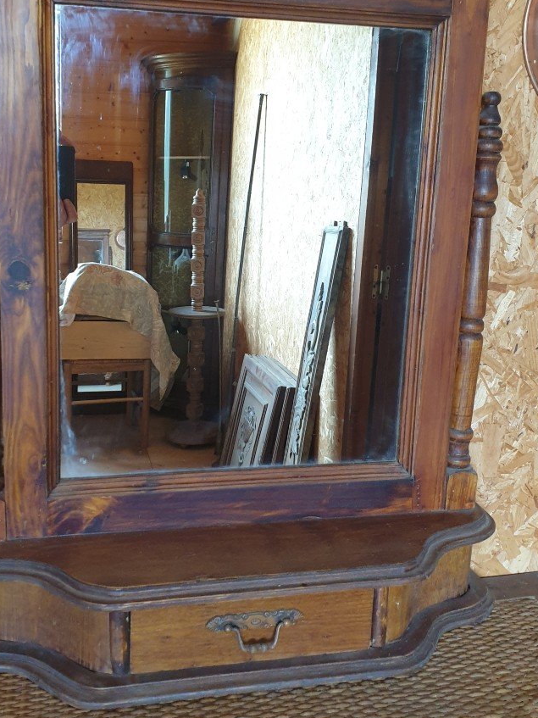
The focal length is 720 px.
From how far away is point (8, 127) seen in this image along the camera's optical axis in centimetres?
89

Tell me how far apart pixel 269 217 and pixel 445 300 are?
0.99 ft

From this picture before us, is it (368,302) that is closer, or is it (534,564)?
(368,302)

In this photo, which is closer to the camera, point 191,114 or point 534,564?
point 191,114

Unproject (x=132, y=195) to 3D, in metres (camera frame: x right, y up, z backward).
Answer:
(-0.19, 0.23, -1.00)

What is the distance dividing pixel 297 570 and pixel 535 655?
0.41 meters

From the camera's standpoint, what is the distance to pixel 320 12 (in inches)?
38.2

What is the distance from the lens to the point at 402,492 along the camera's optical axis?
1.15 meters

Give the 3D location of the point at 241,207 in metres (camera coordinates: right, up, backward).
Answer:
(-0.04, 0.22, -1.04)

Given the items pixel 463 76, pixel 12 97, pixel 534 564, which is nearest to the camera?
pixel 12 97

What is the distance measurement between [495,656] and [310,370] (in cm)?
49

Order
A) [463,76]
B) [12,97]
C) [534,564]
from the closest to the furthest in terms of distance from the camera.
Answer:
[12,97] < [463,76] < [534,564]

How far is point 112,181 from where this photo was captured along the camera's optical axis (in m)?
0.98

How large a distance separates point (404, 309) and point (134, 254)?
1.39 feet

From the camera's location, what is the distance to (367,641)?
3.34ft

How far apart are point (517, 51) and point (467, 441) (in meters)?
0.61

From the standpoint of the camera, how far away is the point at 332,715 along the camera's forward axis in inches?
37.4

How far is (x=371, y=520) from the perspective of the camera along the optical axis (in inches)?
44.5

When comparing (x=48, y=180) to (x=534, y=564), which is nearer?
(x=48, y=180)

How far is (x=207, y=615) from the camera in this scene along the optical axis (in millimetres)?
951

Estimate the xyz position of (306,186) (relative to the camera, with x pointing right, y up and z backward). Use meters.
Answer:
(0.06, 0.26, -1.07)

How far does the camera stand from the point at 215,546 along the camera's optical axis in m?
1.01

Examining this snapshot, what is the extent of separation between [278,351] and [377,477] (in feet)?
0.83
